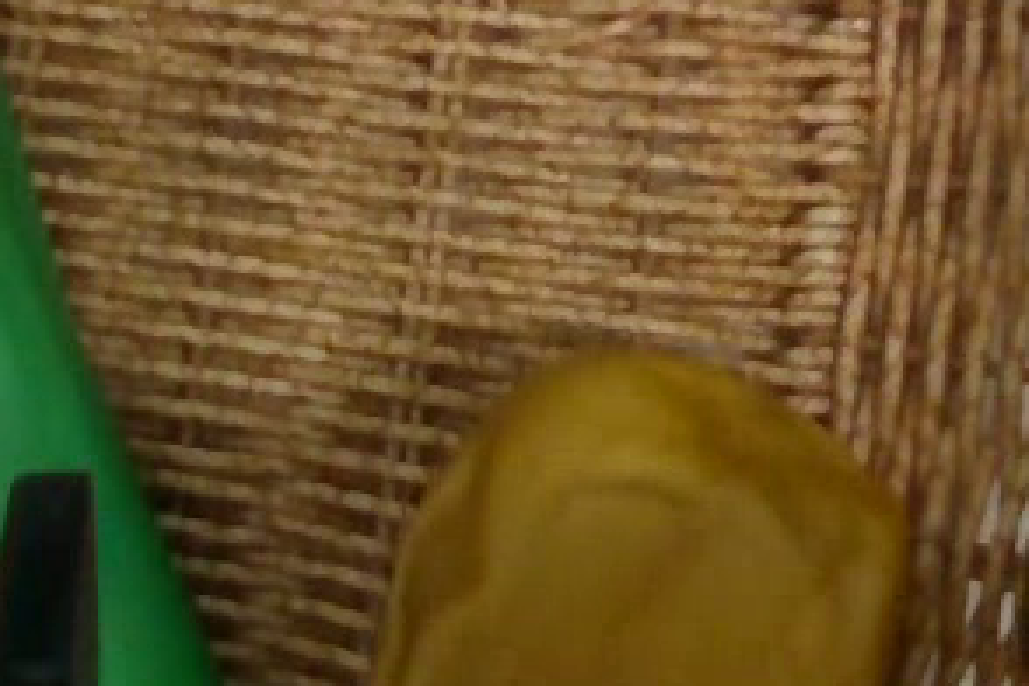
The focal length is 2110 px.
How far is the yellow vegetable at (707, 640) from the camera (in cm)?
22.3
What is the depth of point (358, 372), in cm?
28.1
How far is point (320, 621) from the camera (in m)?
0.28
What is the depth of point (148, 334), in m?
0.29
